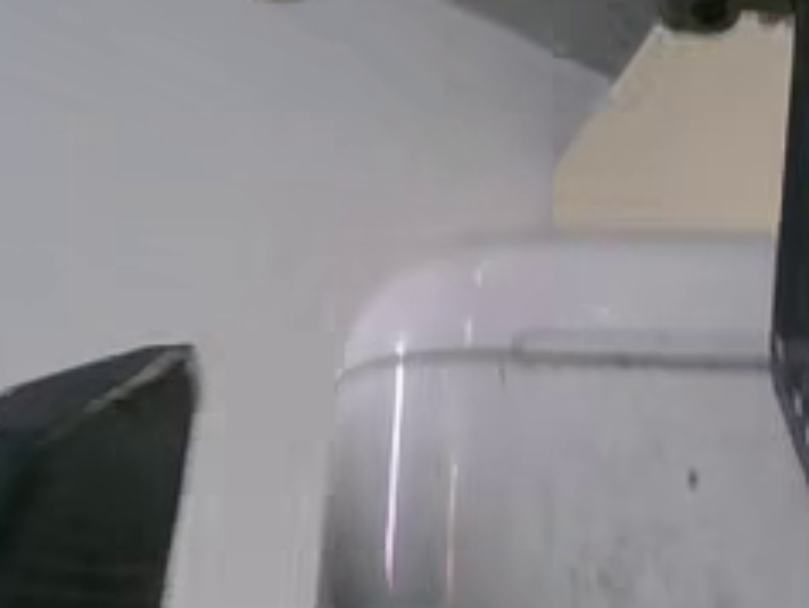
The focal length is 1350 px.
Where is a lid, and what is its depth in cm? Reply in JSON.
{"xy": [554, 302], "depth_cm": 8.9}
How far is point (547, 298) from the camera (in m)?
0.089
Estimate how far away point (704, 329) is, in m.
0.088
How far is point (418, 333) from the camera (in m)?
0.091
